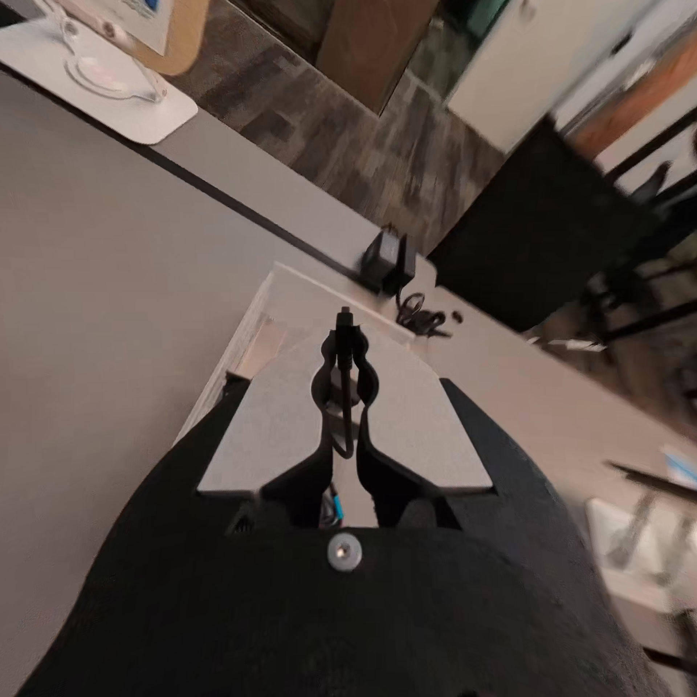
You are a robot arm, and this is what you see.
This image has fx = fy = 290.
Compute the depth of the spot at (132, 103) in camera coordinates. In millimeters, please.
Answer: 463 mm
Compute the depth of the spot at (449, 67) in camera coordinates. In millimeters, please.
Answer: 3793 mm
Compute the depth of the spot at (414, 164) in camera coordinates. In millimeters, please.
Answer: 2338 mm
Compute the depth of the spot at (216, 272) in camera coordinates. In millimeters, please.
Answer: 424 mm
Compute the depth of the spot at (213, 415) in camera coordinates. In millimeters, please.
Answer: 83 mm
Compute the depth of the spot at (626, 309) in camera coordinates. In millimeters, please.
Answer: 2774 mm
